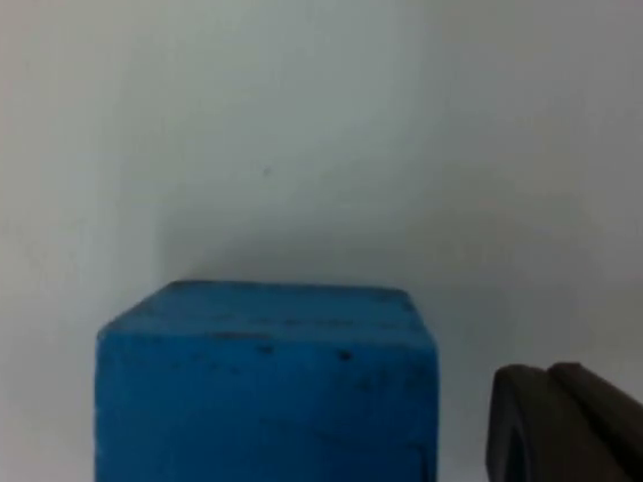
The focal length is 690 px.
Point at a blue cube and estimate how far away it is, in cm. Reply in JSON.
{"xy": [230, 382], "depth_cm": 10.1}
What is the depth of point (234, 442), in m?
0.101
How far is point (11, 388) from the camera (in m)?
0.157
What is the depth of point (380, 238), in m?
0.146
